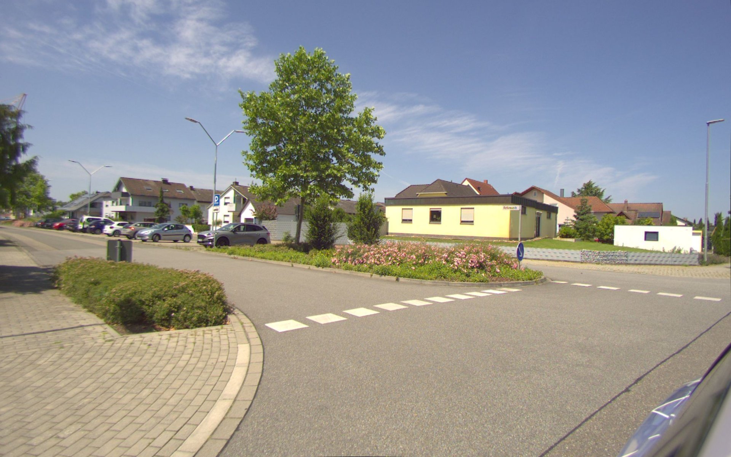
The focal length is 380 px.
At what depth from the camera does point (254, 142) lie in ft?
65.7

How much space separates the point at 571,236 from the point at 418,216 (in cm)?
1322

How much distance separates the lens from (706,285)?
11.8 meters

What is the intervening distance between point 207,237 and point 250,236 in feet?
8.75

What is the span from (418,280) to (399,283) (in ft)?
2.29

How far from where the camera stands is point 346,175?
2230 centimetres

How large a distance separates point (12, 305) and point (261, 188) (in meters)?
11.8

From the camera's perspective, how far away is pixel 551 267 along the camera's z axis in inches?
679

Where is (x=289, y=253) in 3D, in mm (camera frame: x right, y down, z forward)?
(-3051, 1217, 16219)

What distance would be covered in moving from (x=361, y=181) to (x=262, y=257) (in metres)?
5.80

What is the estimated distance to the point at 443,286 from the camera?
32.7 ft

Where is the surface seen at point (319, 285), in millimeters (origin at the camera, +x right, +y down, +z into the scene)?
(-1038, 1471, 9483)

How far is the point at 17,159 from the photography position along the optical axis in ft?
30.4

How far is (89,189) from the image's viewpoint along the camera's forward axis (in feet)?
149

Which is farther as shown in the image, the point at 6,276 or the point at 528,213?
the point at 528,213

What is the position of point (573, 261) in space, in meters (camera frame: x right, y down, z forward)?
(11.71, 2.00, 20.82)

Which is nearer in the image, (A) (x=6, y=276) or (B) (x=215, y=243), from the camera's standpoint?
(A) (x=6, y=276)

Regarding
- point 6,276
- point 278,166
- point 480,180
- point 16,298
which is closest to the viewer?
point 16,298

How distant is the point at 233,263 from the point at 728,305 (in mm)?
14184

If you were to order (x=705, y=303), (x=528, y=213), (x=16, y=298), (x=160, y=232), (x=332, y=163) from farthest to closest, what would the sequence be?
(x=528, y=213)
(x=160, y=232)
(x=332, y=163)
(x=705, y=303)
(x=16, y=298)

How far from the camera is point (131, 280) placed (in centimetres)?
659

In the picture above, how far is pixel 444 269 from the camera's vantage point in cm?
1133

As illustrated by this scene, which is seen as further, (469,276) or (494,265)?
(494,265)
